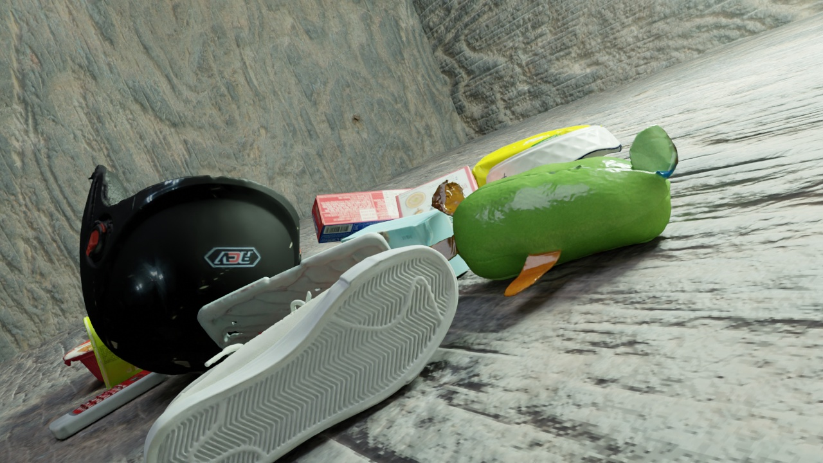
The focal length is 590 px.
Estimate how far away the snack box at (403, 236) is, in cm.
69.5
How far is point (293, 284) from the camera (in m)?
0.523
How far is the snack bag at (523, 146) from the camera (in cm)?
108.1
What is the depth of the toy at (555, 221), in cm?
53.7
